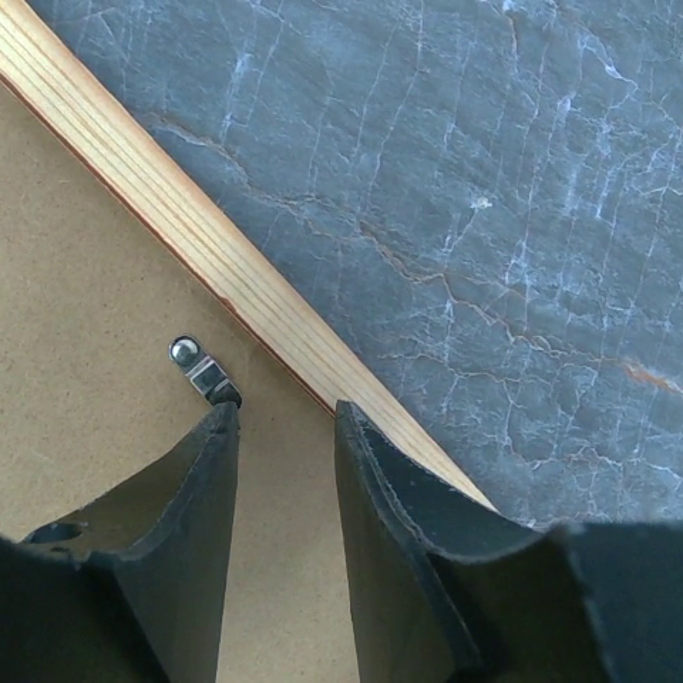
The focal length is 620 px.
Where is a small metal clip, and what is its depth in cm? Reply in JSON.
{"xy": [194, 362], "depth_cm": 15.4}
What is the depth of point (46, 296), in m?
0.139
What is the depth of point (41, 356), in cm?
14.1
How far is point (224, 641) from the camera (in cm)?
17.0
